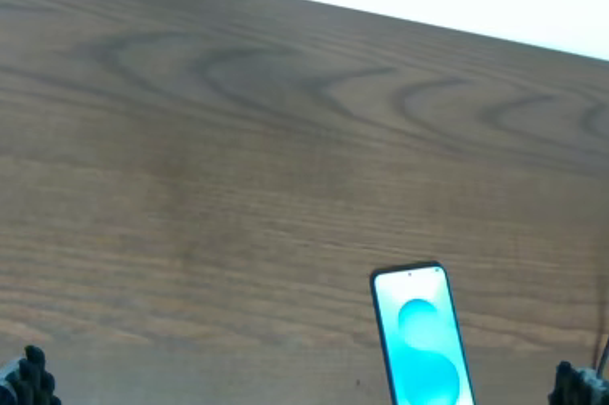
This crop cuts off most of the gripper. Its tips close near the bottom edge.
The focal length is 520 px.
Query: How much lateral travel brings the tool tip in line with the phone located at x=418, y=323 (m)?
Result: For the phone located at x=418, y=323: 0.101 meters right.
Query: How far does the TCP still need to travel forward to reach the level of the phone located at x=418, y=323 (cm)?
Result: 30.9 centimeters ahead.
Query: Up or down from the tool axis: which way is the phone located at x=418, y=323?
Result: It's down in the gripper's frame.
